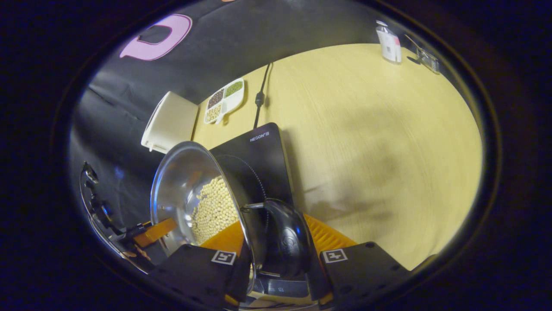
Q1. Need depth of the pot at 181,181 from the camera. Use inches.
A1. 9 inches

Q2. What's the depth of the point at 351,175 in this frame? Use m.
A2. 0.19 metres

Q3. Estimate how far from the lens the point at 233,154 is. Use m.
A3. 0.22 metres

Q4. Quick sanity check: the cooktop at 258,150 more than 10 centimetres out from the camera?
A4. Yep

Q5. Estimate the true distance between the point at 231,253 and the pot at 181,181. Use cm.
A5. 25 centimetres

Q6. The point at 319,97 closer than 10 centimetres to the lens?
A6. Nope

